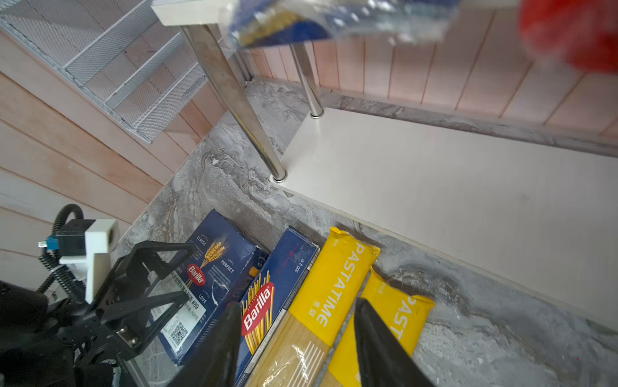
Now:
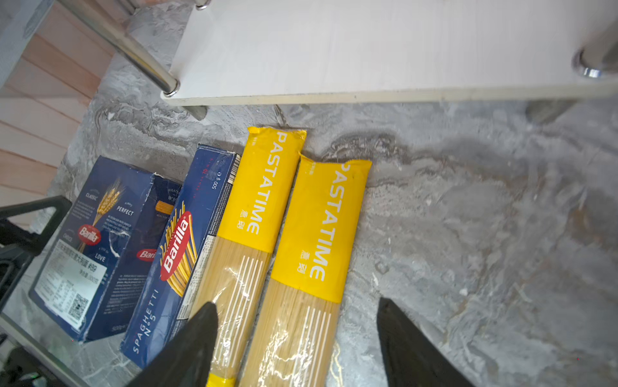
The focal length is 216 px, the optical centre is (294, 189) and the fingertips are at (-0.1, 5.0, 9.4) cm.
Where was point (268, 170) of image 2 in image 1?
[344, 274]
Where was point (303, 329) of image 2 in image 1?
out of view
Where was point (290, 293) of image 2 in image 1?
out of view
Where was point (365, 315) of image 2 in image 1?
out of view
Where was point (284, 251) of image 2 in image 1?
[344, 352]
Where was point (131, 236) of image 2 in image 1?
[229, 291]
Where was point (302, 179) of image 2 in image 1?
[370, 293]
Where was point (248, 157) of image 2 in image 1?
[327, 254]
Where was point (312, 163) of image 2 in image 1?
[381, 283]
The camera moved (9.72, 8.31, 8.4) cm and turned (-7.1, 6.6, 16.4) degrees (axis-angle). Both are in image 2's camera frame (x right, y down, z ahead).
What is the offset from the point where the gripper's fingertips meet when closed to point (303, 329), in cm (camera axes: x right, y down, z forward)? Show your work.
Match in image 1: out of view, so can't triangulate
Estimated depth ≈ 21.4 cm
Right of the camera ≈ 1.0 cm
Down from the camera ≈ 12.9 cm
From the fingertips = (right, down, depth) - fingertips = (1.0, 12.9, 21.4) - (-0.1, 5.0, 9.4) = (1.1, 7.9, 12.0) cm
If I closed now, would that point be between the fingertips? no
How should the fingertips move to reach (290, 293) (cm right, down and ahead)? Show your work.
Match in image 1: out of view, so can't triangulate
Estimated depth ≈ 22.8 cm
Right of the camera ≈ -0.4 cm
Down from the camera ≈ 10.3 cm
From the fingertips = (right, down, depth) - fingertips = (-0.4, 10.3, 22.8) - (-0.1, 5.0, 9.4) = (-0.3, 5.3, 13.4) cm
If I closed now, would that point be between the fingertips? no
